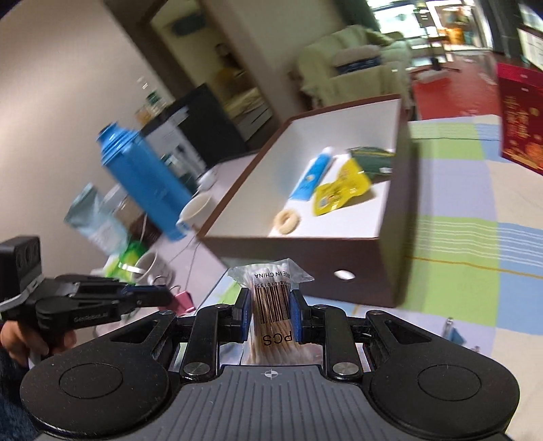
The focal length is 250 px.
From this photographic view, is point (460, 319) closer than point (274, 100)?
Yes

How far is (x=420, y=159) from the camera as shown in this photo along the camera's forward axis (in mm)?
390

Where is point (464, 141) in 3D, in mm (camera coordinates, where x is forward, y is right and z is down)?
(358, 371, -181)

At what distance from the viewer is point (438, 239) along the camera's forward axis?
0.278 metres

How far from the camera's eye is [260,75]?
6.216 ft

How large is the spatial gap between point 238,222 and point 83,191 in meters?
0.461

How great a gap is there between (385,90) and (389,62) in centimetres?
73.6

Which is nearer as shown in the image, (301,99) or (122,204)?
(122,204)

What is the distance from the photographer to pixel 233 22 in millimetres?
1519

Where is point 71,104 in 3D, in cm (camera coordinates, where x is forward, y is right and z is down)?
(76.8, -91.3, -59.5)

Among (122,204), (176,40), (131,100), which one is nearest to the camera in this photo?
(122,204)

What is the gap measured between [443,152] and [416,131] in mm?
107

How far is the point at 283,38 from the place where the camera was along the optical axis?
6.163ft

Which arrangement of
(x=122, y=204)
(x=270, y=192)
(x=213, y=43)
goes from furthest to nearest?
(x=213, y=43)
(x=122, y=204)
(x=270, y=192)

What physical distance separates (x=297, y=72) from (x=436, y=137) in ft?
6.805

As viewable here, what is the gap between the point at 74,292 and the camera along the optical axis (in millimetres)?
201

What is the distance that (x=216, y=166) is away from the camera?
2.981 feet

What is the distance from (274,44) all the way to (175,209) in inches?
80.07

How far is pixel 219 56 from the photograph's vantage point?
13.427 ft

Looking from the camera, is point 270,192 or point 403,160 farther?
point 270,192

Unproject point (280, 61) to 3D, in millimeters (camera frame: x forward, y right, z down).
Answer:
(1861, 78, -1529)

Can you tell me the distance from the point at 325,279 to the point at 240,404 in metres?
0.235

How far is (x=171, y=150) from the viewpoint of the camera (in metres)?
1.074
